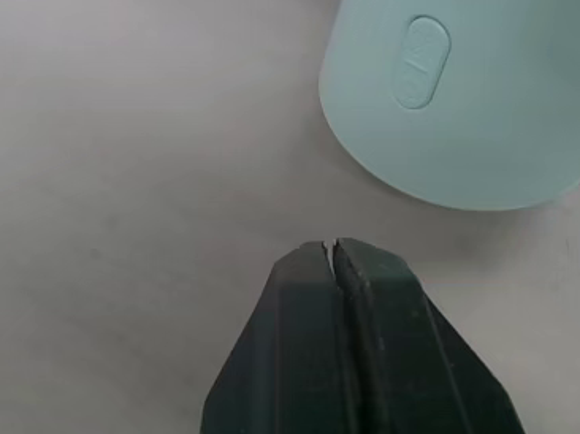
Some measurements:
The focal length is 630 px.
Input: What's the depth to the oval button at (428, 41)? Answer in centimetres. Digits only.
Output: 13.8
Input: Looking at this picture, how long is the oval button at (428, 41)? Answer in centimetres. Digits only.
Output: 2.2
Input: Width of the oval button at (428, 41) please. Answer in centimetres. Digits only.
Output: 1.0
